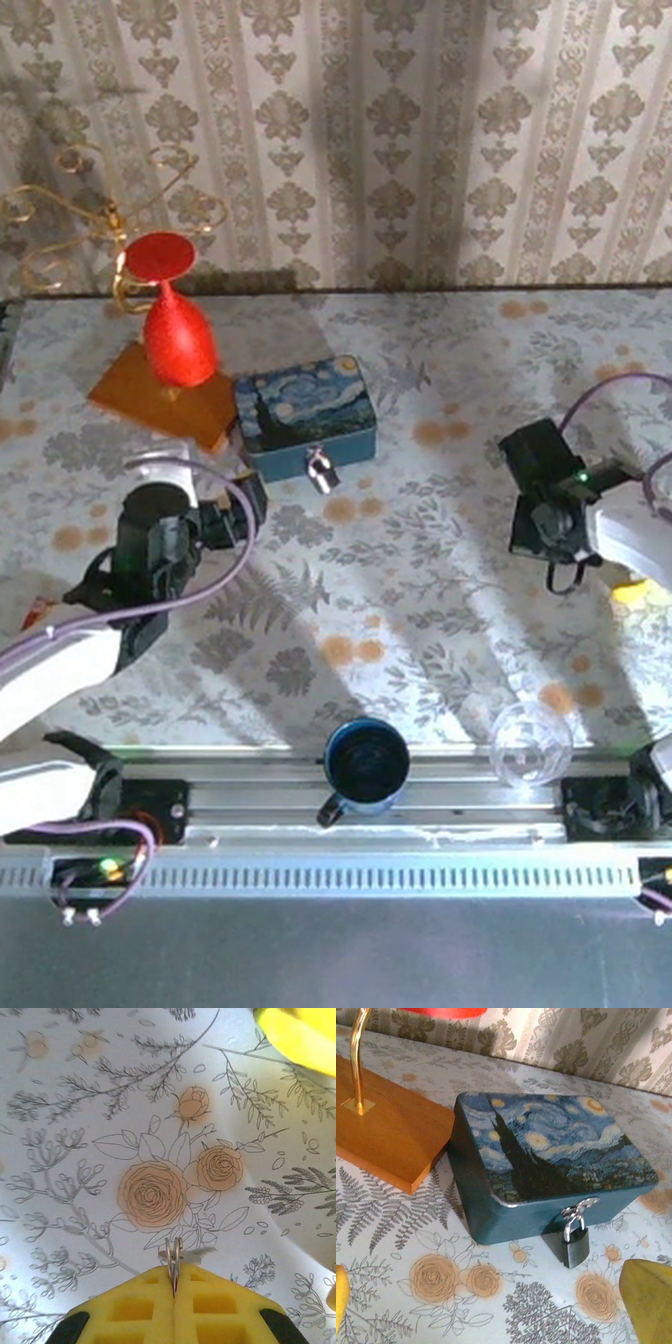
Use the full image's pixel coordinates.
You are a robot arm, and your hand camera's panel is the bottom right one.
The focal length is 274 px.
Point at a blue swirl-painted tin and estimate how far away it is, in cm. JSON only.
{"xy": [550, 1159], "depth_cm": 23.2}
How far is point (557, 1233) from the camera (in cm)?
27.8
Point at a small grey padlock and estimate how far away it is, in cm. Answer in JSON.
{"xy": [575, 1243], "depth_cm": 24.2}
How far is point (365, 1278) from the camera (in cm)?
20.9
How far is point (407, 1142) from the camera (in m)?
0.282
